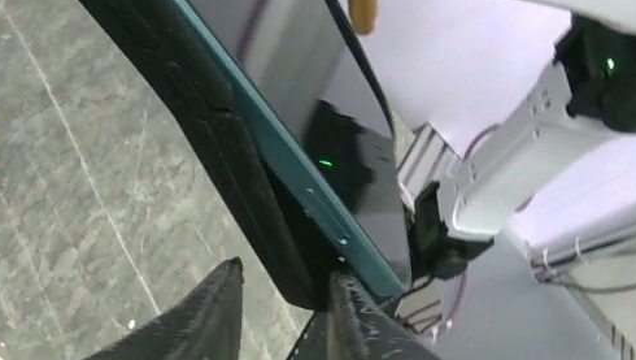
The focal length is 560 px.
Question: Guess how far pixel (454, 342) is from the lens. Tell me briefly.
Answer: It's about 70.2 centimetres away.

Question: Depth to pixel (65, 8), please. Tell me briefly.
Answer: I'd estimate 54.7 centimetres.

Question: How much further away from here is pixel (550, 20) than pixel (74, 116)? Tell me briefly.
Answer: I'd say 22.2 centimetres.

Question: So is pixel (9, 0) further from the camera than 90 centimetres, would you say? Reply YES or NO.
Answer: NO

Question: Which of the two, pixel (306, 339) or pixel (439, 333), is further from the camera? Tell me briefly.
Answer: I think pixel (439, 333).

